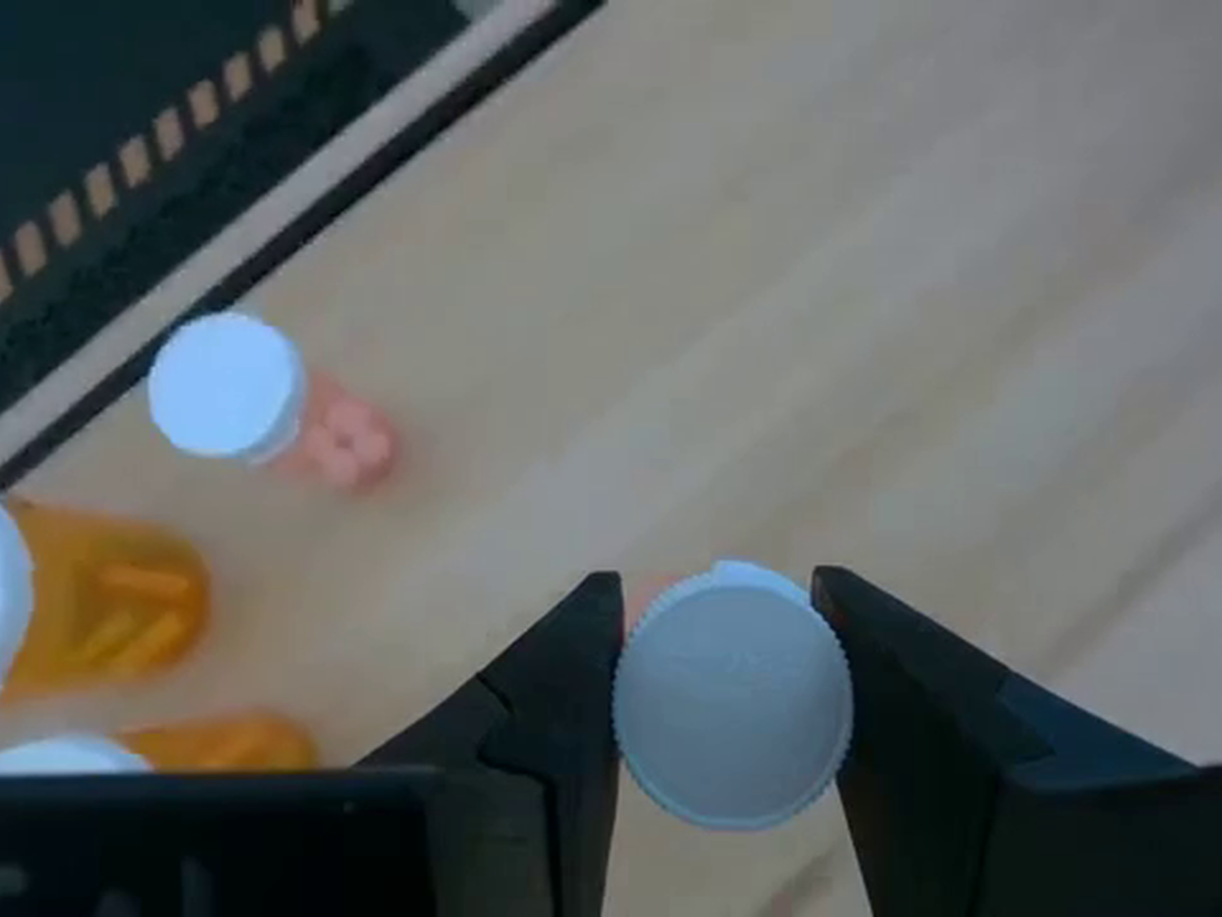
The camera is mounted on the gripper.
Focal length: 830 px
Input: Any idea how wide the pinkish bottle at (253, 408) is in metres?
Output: 0.022
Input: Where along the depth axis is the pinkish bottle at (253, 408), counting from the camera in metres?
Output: 0.143
